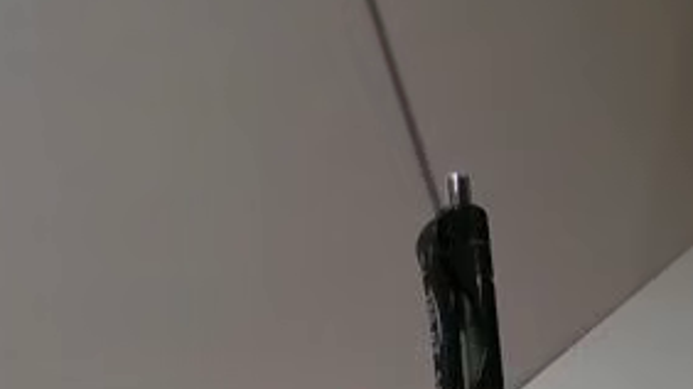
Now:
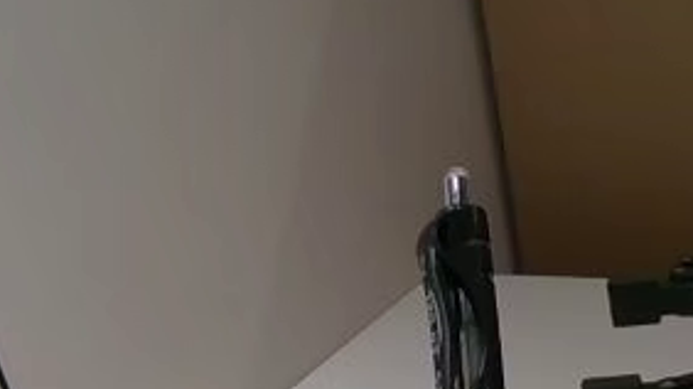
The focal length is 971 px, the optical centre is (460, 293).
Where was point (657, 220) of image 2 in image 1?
out of view
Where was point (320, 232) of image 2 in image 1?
out of view
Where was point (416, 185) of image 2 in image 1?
out of view
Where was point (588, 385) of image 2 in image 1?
out of view
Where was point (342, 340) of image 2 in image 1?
out of view
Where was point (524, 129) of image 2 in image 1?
out of view
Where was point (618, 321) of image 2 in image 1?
out of view
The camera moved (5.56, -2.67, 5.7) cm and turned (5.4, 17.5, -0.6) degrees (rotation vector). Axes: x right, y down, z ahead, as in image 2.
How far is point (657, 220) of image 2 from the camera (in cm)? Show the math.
Same point in image 1: out of view, so can't triangulate
Estimated depth: about 91.2 cm
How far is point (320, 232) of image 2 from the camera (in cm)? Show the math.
Same point in image 1: out of view, so can't triangulate
Estimated depth: about 75.6 cm
